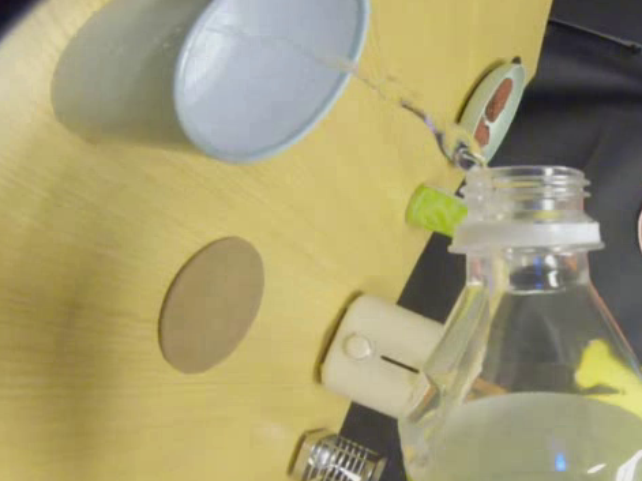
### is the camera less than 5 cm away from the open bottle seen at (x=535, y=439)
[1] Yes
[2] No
2

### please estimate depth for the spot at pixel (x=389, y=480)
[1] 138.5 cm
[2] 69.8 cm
2

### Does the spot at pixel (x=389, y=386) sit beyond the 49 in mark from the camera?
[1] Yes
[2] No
2

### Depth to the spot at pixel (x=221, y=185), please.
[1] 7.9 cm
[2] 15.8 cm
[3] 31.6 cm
3

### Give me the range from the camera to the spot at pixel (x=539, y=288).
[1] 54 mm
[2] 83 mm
2

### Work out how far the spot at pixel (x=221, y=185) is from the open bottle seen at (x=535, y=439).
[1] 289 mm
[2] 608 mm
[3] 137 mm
1

